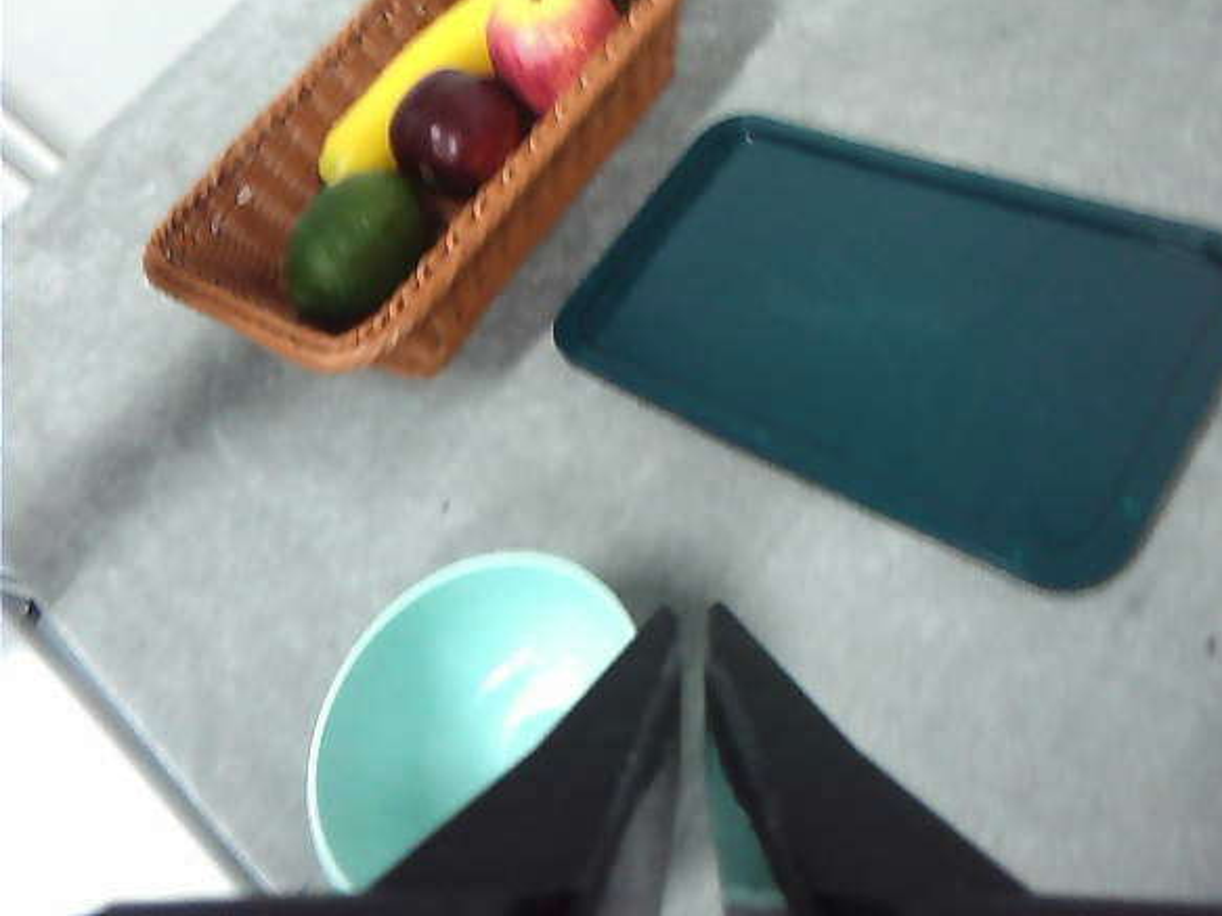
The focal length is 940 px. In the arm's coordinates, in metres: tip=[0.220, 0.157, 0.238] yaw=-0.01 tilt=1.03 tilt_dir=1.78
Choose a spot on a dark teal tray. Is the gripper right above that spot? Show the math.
Dark teal tray: at (923, 340)
Spot straight below the gripper: (931, 897)
Gap right in the image ≈ 0.028 m
Gap up in the image ≈ 0.200 m
Image right, in the arm's axes = (cos(yaw), sin(yaw)) = (cos(-0.01), sin(-0.01)) = (1.000, -0.010)
Image up, in the arm's axes = (-sin(yaw), cos(yaw)) = (0.010, 1.000)
Move = gap right · image right + gap up · image up = 0.028 · (1.000, -0.010) + 0.200 · (0.010, 1.000) = (0.030, 0.200) m
Goal = tip + move = (0.220, 0.157) + (0.030, 0.200) = (0.250, 0.357) m
Distance to move = √(0.030² + 0.200²) = 0.202 m
Lined up (within 0.02 m)? 0.202 ≥ 0.02, so no
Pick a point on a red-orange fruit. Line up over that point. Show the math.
Red-orange fruit: at (550, 26)
Spot straight below the gripper: (931, 897)
Gap right in the image ≈ -0.119 m
Gap up in the image ≈ 0.381 m
Image right, in the arm's axes = (cos(yaw), sin(yaw)) = (cos(-0.01), sin(-0.01)) = (1.000, -0.010)
Image up, in the arm's axes = (-sin(yaw), cos(yaw)) = (0.010, 1.000)
Move = gap right · image right + gap up · image up = -0.119 · (1.000, -0.010) + 0.381 · (0.010, 1.000) = (-0.115, 0.382) m
Goal = tip + move = (0.220, 0.157) + (-0.115, 0.382) = (0.105, 0.539) m
Distance to move = √((-0.115)² + 0.382²) = 0.399 m
Already lined up (within 0.02 m)? 0.399 ≥ 0.02, so no
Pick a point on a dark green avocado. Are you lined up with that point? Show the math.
Dark green avocado: at (353, 244)
Spot straight below the gripper: (931, 897)
Gap right in the image ≈ -0.218 m
Gap up in the image ≈ 0.275 m
Image right, in the arm's axes = (cos(yaw), sin(yaw)) = (cos(-0.01), sin(-0.01)) = (1.000, -0.010)
Image up, in the arm's axes = (-sin(yaw), cos(yaw)) = (0.010, 1.000)
Move = gap right · image right + gap up · image up = -0.218 · (1.000, -0.010) + 0.275 · (0.010, 1.000) = (-0.215, 0.277) m
Goal = tip + move = (0.220, 0.157) + (-0.215, 0.277) = (0.005, 0.434) m
Distance to move = √((-0.215)² + 0.277²) = 0.351 m
Lined up (within 0.02 m)? 0.351 ≥ 0.02, so no
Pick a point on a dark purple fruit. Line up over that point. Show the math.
Dark purple fruit: at (455, 131)
Spot straight below the gripper: (931, 897)
Gap right in the image ≈ -0.170 m
Gap up in the image ≈ 0.333 m
Image right, in the arm's axes = (cos(yaw), sin(yaw)) = (cos(-0.01), sin(-0.01)) = (1.000, -0.010)
Image up, in the arm's axes = (-sin(yaw), cos(yaw)) = (0.010, 1.000)
Move = gap right · image right + gap up · image up = -0.170 · (1.000, -0.010) + 0.333 · (0.010, 1.000) = (-0.167, 0.335) m
Goal = tip + move = (0.220, 0.157) + (-0.167, 0.335) = (0.053, 0.492) m
Distance to move = √((-0.167)² + 0.335²) = 0.374 m
Already lined up (within 0.02 m)? 0.374 ≥ 0.02, so no
